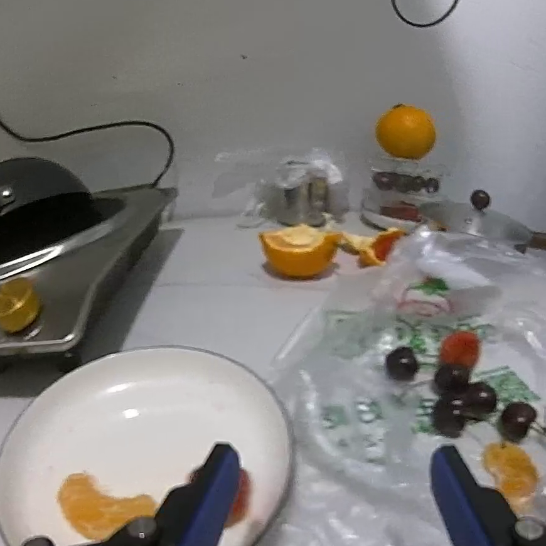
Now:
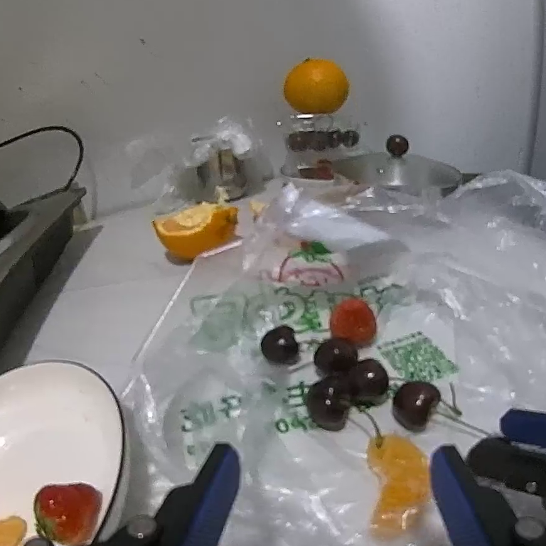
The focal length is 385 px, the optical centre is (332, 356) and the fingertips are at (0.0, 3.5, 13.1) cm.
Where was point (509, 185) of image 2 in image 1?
out of view
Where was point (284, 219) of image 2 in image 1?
[417, 255]
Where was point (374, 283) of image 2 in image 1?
[469, 321]
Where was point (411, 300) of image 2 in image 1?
[497, 338]
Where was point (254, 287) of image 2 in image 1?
[374, 310]
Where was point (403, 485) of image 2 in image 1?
[518, 480]
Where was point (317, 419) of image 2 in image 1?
[441, 427]
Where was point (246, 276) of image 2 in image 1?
[375, 299]
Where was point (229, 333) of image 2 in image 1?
[352, 348]
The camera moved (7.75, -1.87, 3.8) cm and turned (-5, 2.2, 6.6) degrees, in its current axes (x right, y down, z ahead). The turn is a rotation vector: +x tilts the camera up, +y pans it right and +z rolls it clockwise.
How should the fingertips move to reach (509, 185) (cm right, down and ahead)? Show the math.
Match in image 1: out of view, so can't triangulate
Depth by eye ≈ 22.9 cm
Right of the camera ≈ 12.4 cm
Down from the camera ≈ -11.9 cm
Offset = (right, down, depth) - fingertips = (12.4, -11.9, 22.9) - (0.0, 3.5, 13.1) = (12.4, -15.4, 9.8) cm
Would closing now pinch that exact spot? no
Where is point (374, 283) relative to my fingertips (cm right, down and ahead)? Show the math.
Match in image 1: (469, 321)
Lens distortion: too large to triangulate
Depth by eye ≈ 31.4 cm
Right of the camera = (x - centre x) * depth / focal length = (374 - 332) * 31.4 / 385 = 3.4 cm
Down from the camera = (y - centre y) * depth / focal length = (283 - 356) * 31.4 / 385 = -6.0 cm
Offset = (right, down, depth) - fingertips = (3.4, -6.0, 31.4) - (0.0, 3.5, 13.1) = (3.4, -9.5, 18.3) cm
Would closing now pinch that exact spot? no
